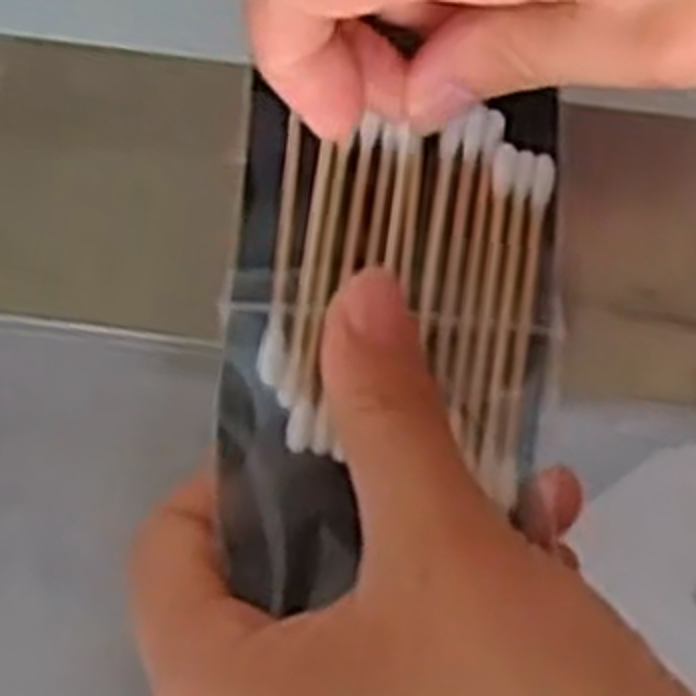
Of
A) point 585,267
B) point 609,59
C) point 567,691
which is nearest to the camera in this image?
point 567,691

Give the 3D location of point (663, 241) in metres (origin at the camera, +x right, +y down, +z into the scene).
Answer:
(0.062, -0.021, 0.291)

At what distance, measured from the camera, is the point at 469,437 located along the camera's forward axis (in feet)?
0.889

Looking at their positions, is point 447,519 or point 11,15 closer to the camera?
point 447,519

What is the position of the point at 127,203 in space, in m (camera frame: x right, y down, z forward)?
(-0.044, -0.028, 0.283)

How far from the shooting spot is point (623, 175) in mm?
291

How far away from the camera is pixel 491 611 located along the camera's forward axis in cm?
22.8

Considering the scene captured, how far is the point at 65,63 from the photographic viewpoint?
28.9cm

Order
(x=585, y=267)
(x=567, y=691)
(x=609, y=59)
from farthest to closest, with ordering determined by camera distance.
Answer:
1. (x=585, y=267)
2. (x=609, y=59)
3. (x=567, y=691)

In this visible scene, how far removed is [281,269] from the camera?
279 millimetres

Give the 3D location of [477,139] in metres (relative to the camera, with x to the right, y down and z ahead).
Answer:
(0.025, -0.041, 0.286)

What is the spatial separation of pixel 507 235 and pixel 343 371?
0.045 metres

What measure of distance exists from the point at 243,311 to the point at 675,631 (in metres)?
0.515

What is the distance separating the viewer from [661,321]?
28.6cm

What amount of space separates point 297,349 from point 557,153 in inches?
2.57

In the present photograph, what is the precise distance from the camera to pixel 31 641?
713mm

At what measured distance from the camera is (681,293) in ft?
0.946

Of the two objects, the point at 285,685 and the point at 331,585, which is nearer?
the point at 285,685

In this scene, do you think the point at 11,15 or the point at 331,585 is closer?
the point at 331,585

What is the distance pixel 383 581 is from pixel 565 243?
0.280 feet

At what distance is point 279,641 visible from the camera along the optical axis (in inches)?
9.31

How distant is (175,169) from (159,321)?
0.031 metres

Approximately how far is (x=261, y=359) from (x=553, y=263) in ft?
0.196
